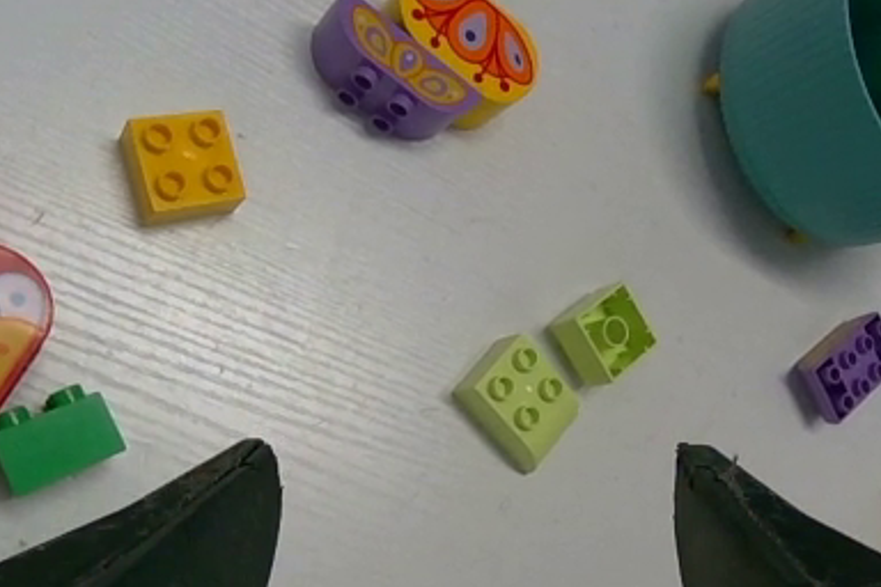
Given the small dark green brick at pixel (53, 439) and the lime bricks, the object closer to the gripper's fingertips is the small dark green brick.
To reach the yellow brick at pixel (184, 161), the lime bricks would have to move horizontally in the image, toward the left.
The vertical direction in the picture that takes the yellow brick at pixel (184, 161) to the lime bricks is down.
